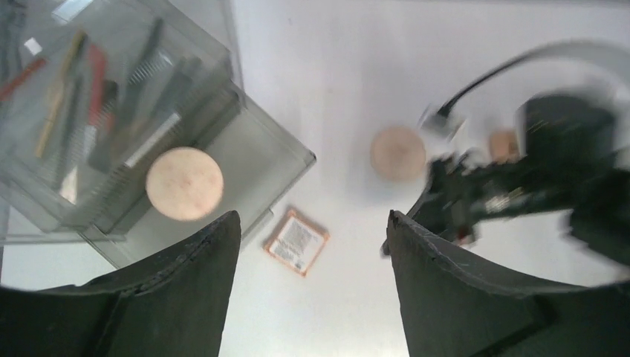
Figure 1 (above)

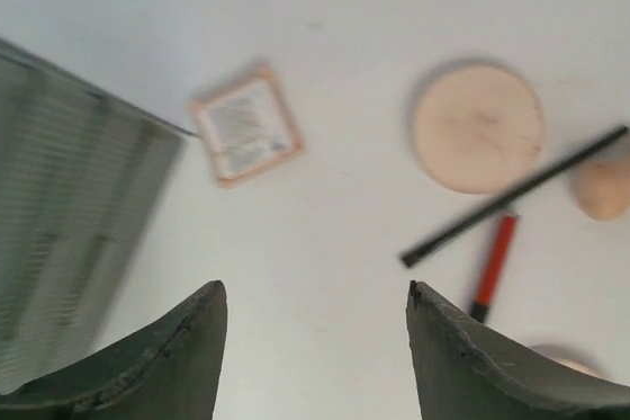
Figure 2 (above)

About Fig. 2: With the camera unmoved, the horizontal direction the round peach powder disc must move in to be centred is left.
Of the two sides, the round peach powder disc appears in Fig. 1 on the left.
